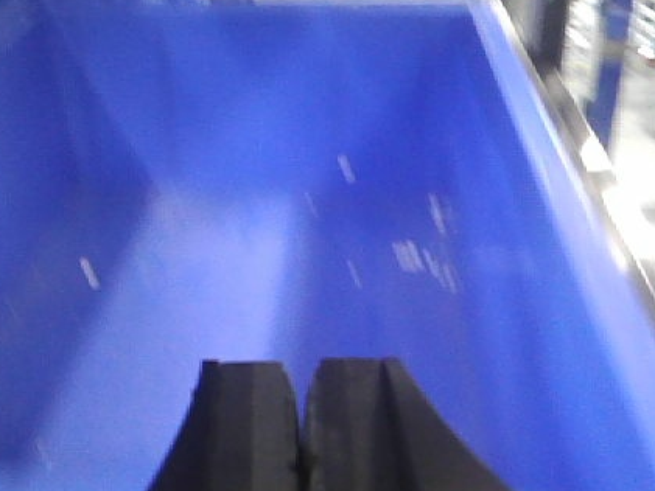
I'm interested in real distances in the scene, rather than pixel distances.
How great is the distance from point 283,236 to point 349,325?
0.11 m

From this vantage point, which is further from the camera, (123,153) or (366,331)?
(123,153)

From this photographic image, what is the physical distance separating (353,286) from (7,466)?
244 mm

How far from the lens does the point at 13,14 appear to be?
0.54 m

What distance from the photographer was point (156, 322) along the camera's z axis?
505 millimetres

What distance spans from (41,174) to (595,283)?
43.1 cm

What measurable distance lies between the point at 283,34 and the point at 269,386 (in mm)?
505

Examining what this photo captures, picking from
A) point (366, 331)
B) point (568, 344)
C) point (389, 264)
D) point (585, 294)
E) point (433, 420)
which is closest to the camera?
point (433, 420)

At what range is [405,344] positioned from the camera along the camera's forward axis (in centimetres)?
49.2

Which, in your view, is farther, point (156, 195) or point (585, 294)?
point (156, 195)

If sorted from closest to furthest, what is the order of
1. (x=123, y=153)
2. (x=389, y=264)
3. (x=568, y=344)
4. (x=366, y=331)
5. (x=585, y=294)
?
(x=585, y=294) → (x=568, y=344) → (x=366, y=331) → (x=389, y=264) → (x=123, y=153)

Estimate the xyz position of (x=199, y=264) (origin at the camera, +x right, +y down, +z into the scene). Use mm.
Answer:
(-93, 14, 559)

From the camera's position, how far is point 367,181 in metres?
0.64

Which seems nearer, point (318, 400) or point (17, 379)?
point (318, 400)

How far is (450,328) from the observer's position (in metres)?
0.51

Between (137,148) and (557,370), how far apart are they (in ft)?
1.40

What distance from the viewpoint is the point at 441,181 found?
620 millimetres

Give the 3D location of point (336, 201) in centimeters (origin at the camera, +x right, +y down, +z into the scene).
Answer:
(0.8, -3.7, 63.1)

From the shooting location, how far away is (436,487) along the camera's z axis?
8.3cm

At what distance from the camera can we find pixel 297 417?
0.10 meters

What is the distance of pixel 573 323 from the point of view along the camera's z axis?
0.926 ft

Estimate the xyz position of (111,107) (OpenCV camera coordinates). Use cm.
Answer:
(-17.4, -11.1, 61.3)

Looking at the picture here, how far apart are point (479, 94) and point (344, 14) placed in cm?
13.7
